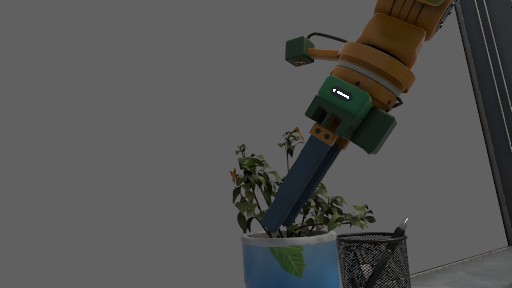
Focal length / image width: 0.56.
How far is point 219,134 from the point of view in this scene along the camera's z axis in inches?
15.28

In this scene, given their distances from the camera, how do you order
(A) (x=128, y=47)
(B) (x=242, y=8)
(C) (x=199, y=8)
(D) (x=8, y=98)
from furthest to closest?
(B) (x=242, y=8) → (C) (x=199, y=8) → (A) (x=128, y=47) → (D) (x=8, y=98)

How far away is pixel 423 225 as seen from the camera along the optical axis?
58.6cm

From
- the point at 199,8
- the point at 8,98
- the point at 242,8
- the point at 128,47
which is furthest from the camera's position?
the point at 242,8

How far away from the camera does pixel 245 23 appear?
0.45 meters

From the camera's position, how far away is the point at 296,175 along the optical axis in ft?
0.85

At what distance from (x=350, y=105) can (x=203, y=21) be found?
0.908ft

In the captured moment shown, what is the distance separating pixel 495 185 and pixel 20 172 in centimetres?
102.4

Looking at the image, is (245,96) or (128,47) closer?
(128,47)

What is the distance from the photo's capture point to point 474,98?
0.85 metres

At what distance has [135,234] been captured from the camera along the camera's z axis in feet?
1.02

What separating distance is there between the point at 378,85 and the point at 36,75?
32.7 centimetres

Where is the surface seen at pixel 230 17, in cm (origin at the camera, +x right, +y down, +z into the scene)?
(-3.9, -19.1, 43.9)

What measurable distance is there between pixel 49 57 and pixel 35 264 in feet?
0.67

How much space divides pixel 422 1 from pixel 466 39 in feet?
2.85

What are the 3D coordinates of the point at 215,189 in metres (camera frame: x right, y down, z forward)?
(-0.051, 0.058, 0.369)

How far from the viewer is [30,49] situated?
296 millimetres

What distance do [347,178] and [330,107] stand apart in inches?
11.54

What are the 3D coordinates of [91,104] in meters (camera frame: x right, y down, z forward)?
(-0.178, -0.043, 0.315)

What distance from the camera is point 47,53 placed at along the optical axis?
0.30 metres

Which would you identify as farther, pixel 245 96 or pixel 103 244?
pixel 245 96

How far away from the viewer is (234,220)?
37.4 centimetres

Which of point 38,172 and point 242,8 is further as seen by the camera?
point 242,8
